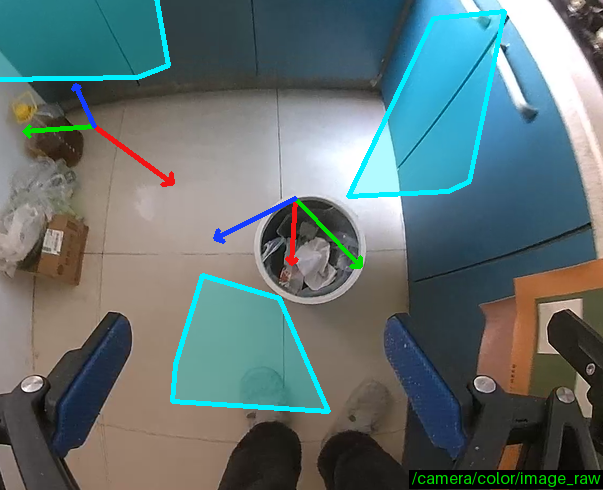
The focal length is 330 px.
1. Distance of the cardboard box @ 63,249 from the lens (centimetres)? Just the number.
74.0
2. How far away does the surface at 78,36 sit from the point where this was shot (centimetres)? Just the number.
58.5
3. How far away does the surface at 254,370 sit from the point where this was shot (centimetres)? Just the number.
83.1
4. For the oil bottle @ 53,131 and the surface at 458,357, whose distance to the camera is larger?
oil bottle @ 53,131
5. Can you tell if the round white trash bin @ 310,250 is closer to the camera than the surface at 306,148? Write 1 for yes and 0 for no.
1
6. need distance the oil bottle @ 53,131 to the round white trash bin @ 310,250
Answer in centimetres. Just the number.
85.7
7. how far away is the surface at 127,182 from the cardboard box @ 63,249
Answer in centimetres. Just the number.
30.4
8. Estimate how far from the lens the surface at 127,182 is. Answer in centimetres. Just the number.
92.0
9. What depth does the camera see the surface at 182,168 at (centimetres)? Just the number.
94.7
